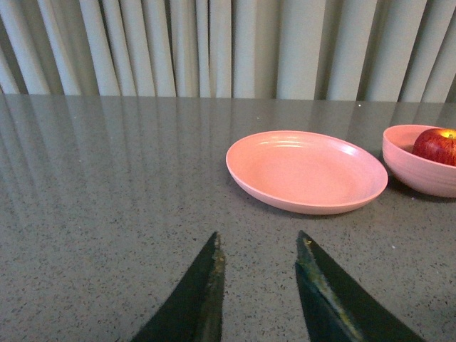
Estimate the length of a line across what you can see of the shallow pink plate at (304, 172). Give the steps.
Physical span ~ 18.2 cm
Edges: (226, 161), (386, 184)
Apparent span = sqrt((386 - 226)**2 + (184 - 161)**2) = 162 px
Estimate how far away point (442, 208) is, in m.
0.32
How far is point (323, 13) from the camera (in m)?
0.62
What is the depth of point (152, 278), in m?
0.23
